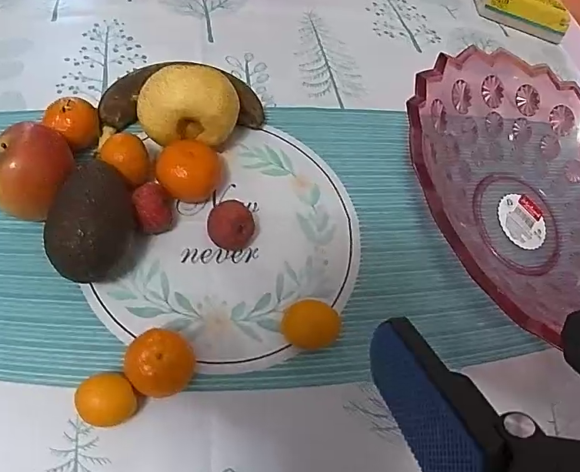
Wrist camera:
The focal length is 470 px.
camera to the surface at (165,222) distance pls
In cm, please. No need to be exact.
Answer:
Roughly 30 cm from the viewpoint.
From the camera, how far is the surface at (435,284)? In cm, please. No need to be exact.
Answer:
About 34 cm.
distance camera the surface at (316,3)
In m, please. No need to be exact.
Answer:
0.48 m.
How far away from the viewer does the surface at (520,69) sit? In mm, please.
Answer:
I'd say 389 mm.
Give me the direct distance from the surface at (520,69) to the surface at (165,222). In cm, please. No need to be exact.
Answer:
roughly 35 cm
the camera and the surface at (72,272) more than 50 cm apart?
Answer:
no
